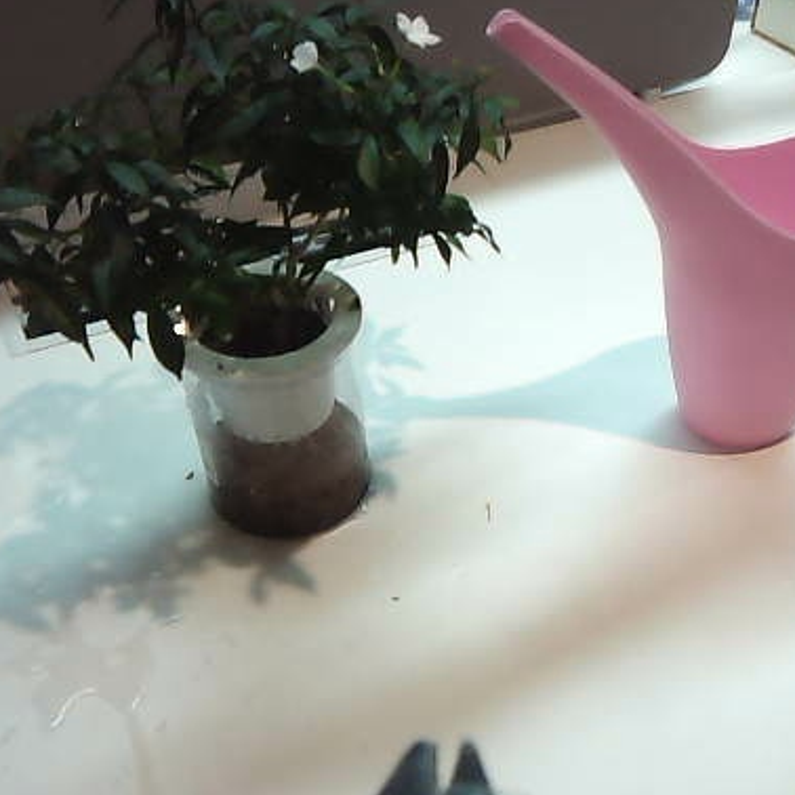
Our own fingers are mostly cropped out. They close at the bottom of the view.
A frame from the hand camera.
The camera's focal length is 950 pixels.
What's the spacing between the jaw tips and the potted plant? Roughly is fine. Don't use digits.
Answer:
Thirty-six centimetres
